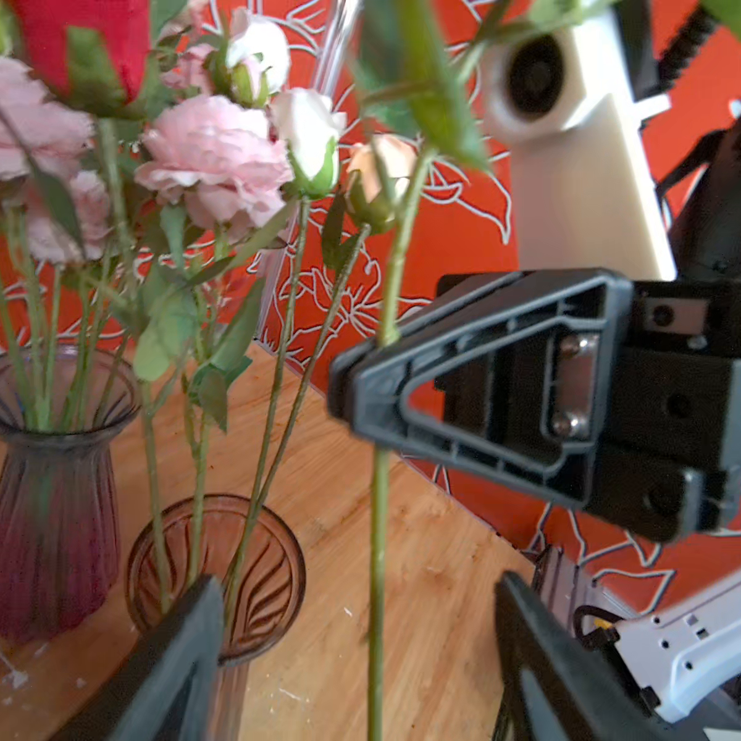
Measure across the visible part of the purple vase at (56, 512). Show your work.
Actual span ≈ 22.4 cm
Edge pixels: (52, 362), (60, 633)
Apparent span = √((60 - 52)² + (633 - 362)²) = 271 px
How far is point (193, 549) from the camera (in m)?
0.258
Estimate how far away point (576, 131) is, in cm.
14.5
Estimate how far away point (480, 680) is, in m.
0.468
